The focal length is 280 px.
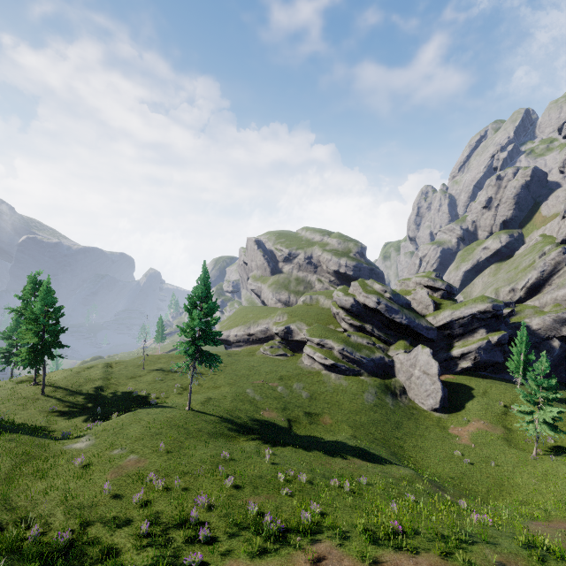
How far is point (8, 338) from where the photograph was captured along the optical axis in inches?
1692

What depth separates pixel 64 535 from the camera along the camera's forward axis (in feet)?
44.5

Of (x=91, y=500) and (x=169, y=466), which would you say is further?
(x=169, y=466)

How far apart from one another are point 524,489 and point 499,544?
17.4m

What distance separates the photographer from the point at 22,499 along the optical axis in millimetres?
16047

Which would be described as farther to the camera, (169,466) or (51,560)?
(169,466)

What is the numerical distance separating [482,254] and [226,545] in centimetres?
8897

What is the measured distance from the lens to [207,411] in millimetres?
29781

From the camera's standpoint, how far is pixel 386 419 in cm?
3719

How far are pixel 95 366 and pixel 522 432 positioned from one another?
58269 millimetres

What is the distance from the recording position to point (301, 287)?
76.9 metres

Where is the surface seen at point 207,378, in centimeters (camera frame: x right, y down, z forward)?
(-1085, 1365, 4062)

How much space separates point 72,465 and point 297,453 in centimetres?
1698

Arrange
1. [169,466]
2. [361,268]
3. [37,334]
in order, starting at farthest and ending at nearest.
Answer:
[361,268], [37,334], [169,466]

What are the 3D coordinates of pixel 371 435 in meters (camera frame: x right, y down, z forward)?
(10.29, 17.65, 32.75)

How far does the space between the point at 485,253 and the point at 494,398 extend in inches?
2010

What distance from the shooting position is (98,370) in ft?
131

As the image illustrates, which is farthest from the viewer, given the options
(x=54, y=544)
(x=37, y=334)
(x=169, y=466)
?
(x=37, y=334)

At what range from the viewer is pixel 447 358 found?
48.6 metres

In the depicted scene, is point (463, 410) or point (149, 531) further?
point (463, 410)

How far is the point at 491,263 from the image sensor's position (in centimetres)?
7825

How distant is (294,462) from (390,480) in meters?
7.65

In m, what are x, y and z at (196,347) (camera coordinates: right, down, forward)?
(-8.66, 6.44, 28.44)
